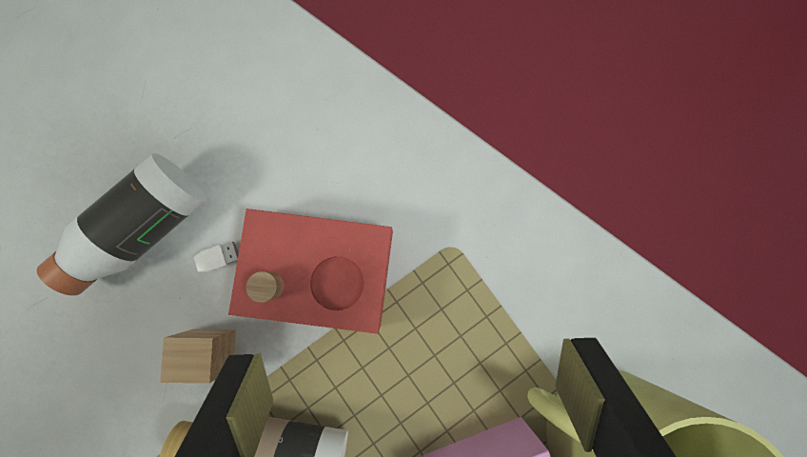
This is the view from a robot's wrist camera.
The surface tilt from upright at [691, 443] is 0 deg.
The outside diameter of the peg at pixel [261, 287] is 1.9 centimeters.
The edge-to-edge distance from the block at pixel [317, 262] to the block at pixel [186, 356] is 1.8 centimeters.
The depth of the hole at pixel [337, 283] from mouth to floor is 0.5 centimeters.
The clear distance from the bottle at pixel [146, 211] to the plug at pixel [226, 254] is 2.3 centimeters.
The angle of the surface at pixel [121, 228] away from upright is 59 deg.
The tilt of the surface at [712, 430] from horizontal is 90 deg.
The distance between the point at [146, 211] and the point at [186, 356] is 9.6 centimeters.
